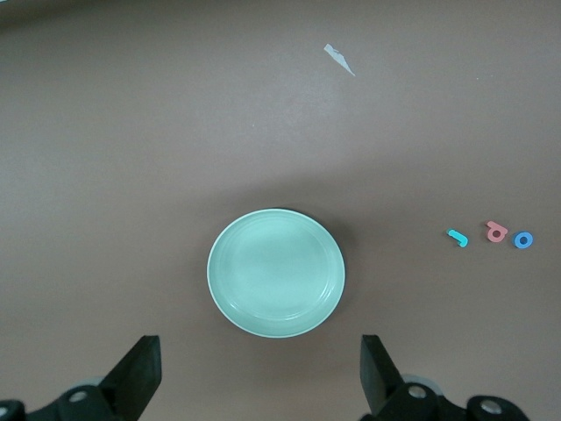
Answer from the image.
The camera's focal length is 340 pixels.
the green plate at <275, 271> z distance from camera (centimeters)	50.2
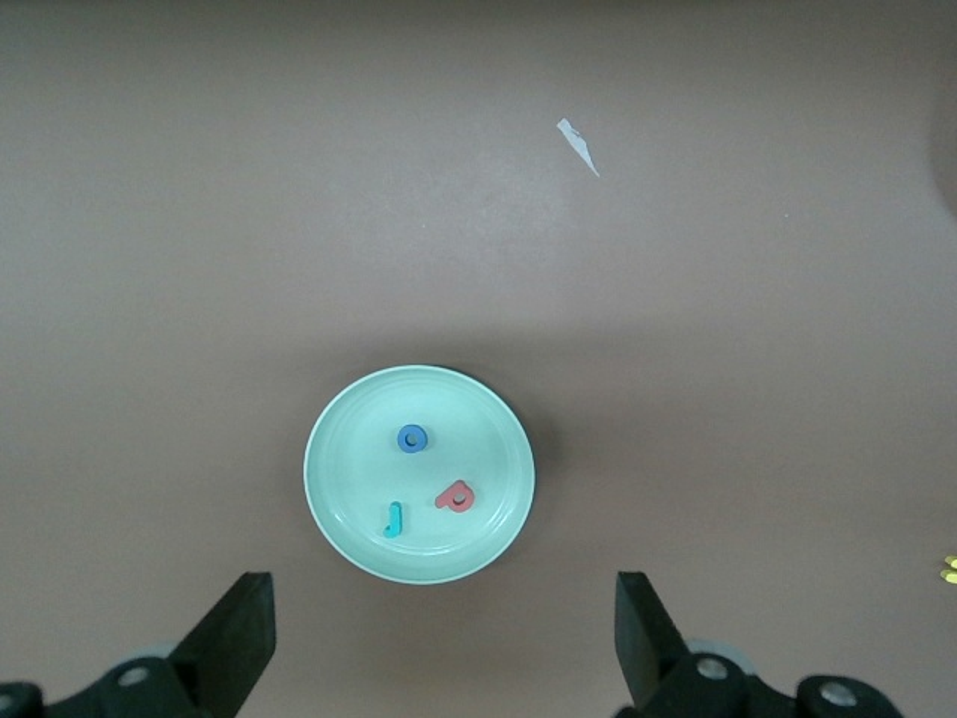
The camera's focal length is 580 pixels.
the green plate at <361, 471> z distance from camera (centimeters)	51.1
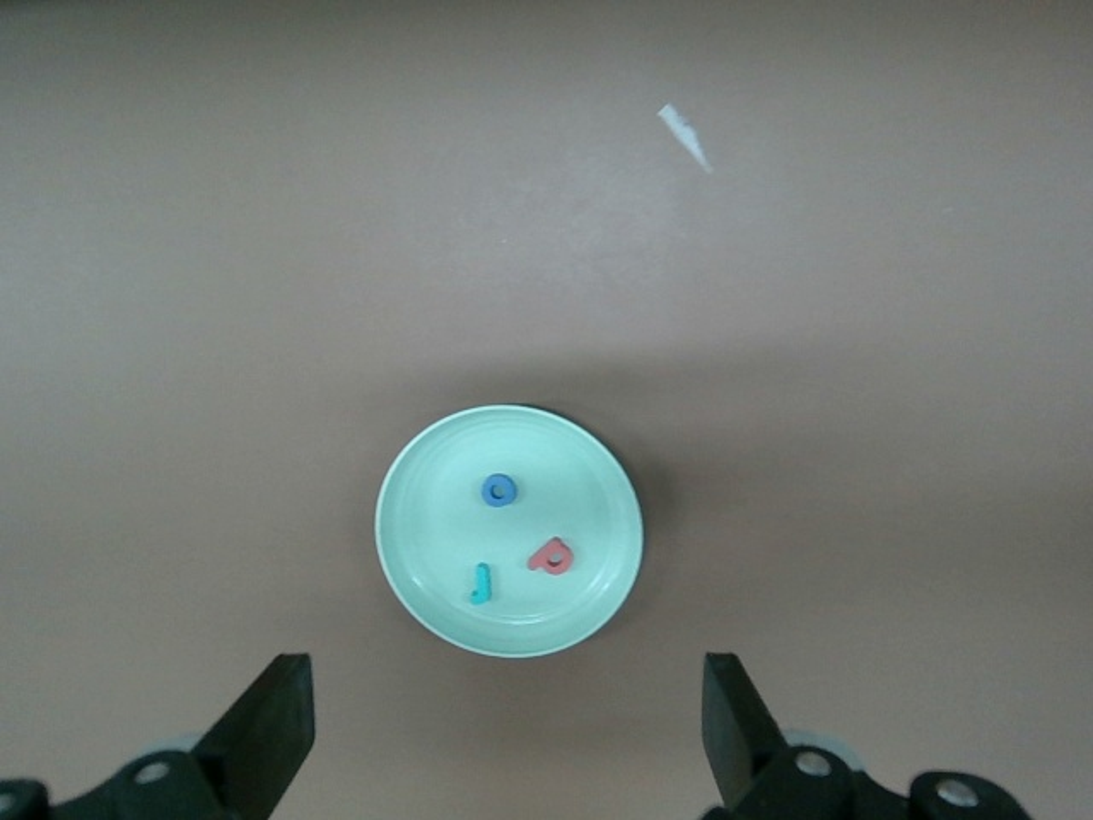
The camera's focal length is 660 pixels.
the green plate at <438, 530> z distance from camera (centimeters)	50.6
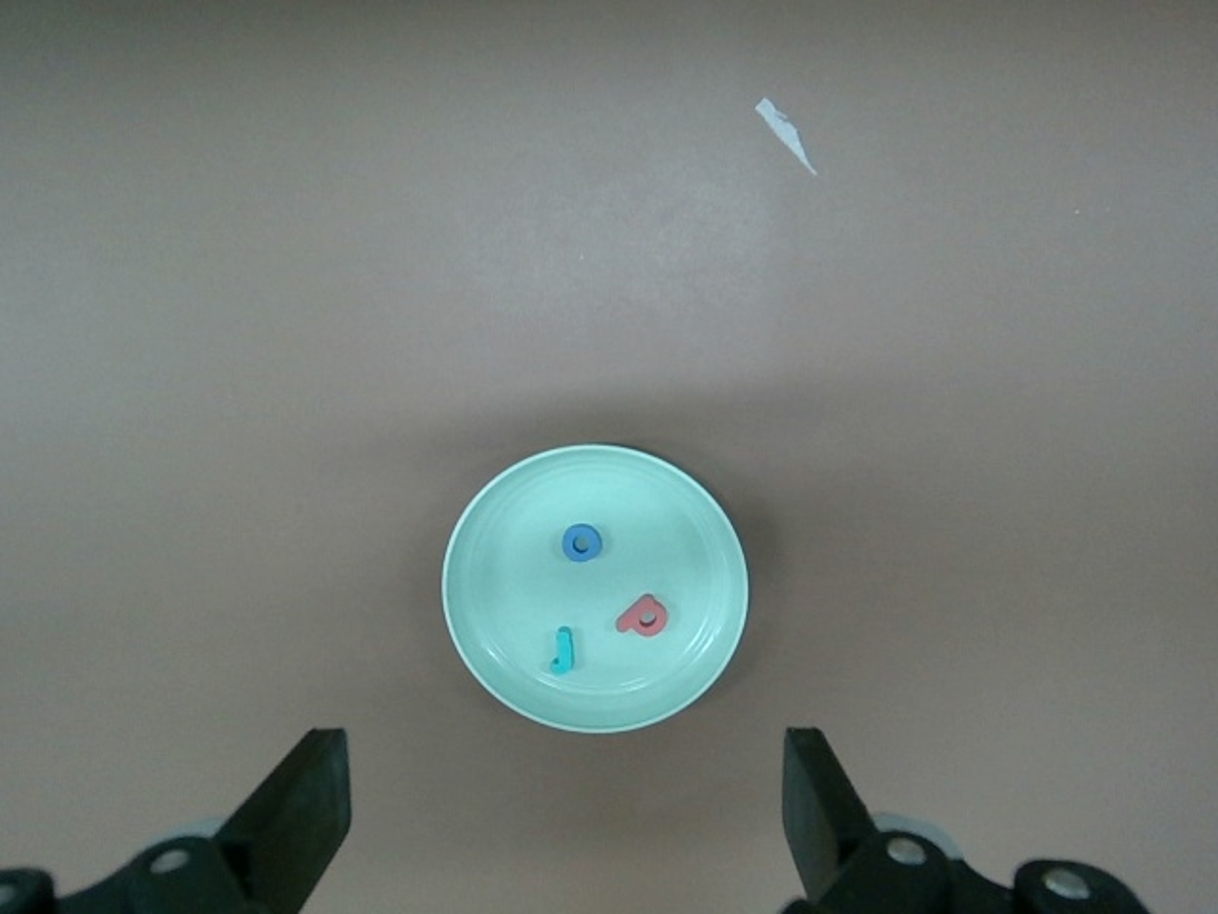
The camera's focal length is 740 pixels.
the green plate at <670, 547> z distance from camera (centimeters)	48.5
